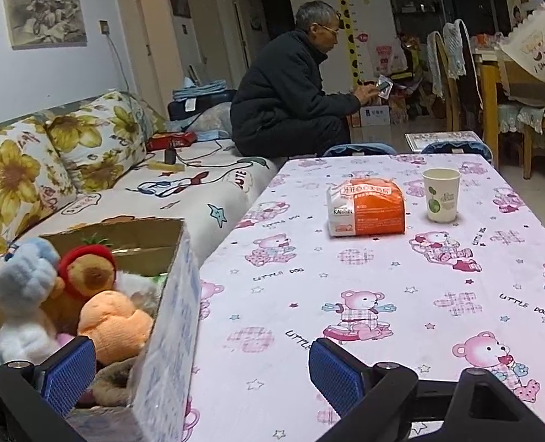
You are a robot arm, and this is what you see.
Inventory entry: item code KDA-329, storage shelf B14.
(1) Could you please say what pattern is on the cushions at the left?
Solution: Large yellow flowers with leaves.
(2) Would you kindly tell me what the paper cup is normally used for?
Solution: It is normally used for holding a drink.
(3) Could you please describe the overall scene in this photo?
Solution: This is an indoor living space where a person in dark clothing sits on a long, light-coloured sofa, looking at something in their hands. In the foreground is a table with a patterned cover, with a few items on it and an open box of soft toys to the left. Blue-tipped gripper fingers are visible along the bottom edge, and chairs and other furniture stand in the background.
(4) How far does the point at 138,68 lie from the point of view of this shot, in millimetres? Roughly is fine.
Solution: 2542
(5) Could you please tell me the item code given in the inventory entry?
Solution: The item code given in the entry is KDA-329.
